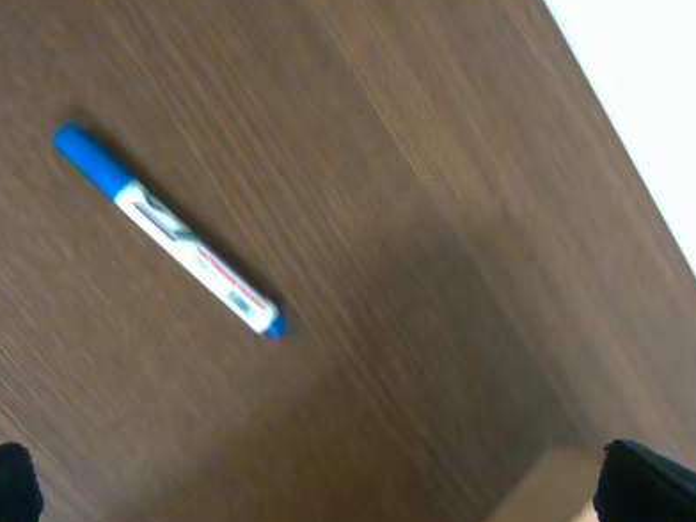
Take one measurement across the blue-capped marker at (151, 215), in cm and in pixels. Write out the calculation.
Real size ≈ 14.3 cm
Endpoints: (57, 130), (282, 334)
Apparent size = √((282 - 57)² + (334 - 130)²) = 304 px
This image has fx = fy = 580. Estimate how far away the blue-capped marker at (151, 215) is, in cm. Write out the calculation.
Depth = focal length × real size / apparent size = 580 × 14.3 / 304 = 27.3 cm
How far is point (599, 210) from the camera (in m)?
0.385
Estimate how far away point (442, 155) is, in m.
0.345
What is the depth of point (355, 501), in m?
0.318
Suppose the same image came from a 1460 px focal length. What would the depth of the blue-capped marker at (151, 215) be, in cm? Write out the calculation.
Depth = focal length × real size / apparent size = 1460 × 14.3 / 304 = 68.7 cm
